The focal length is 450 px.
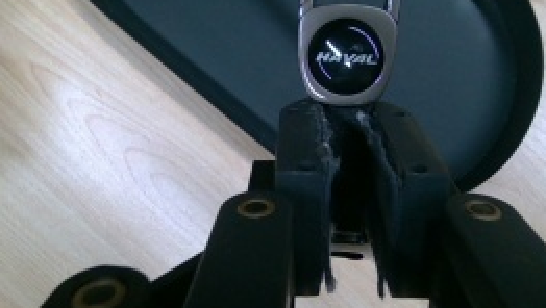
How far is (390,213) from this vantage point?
7.8 centimetres

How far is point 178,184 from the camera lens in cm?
26.6

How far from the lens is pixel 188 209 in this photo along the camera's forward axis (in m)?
0.266

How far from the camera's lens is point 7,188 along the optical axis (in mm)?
274

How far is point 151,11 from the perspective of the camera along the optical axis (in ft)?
0.864

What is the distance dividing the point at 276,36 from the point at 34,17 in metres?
0.143

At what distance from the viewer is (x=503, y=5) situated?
0.786ft

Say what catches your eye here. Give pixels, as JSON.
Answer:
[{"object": "metal keychain", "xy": [351, 30]}]

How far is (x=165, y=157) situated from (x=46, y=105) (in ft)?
0.250

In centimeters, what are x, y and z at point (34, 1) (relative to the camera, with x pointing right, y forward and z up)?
(-14.0, 27.0, 9.1)

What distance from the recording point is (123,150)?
0.268 metres

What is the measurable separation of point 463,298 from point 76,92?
0.837ft

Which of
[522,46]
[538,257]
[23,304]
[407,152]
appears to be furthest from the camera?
[23,304]

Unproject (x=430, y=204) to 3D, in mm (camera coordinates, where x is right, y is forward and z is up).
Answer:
(27, 75, -9)

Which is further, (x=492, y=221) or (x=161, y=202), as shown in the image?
(x=161, y=202)

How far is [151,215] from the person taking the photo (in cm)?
26.7

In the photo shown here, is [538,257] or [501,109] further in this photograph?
[501,109]

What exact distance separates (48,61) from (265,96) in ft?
0.422
